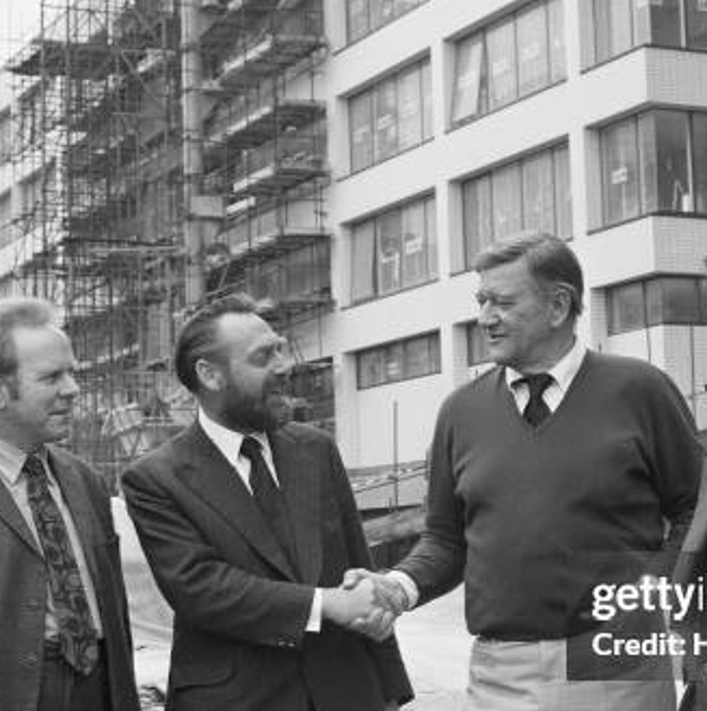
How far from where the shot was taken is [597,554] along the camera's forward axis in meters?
4.28

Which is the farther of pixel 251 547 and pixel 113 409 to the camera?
pixel 113 409

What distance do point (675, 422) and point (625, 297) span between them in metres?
28.8

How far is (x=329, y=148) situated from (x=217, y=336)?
39031 mm

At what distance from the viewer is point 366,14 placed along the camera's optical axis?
4239 cm

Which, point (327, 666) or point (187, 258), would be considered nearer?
point (327, 666)

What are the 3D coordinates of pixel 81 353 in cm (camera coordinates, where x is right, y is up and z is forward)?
(-844, 6, 5313)

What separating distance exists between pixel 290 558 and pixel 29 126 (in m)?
60.9

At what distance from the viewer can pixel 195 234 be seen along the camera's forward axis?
47679 mm

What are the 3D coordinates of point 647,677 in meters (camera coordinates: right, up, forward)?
(0.74, -0.81, 4.22)

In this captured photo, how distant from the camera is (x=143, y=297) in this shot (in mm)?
48921

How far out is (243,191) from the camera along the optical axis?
4514cm

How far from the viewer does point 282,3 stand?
147ft

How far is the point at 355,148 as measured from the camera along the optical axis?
42.8 meters

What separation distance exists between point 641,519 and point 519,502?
0.33 m

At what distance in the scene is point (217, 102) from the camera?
48393 mm

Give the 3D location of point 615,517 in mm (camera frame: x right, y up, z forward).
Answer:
(680, -422, 4369)

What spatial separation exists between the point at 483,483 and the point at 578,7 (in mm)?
30989

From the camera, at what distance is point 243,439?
4.78m

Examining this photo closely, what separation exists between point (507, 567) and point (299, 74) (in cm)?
4089

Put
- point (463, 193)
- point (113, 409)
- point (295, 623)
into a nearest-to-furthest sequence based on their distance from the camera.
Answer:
point (295, 623) < point (463, 193) < point (113, 409)

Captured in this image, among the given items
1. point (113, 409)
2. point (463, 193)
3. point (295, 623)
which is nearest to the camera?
point (295, 623)
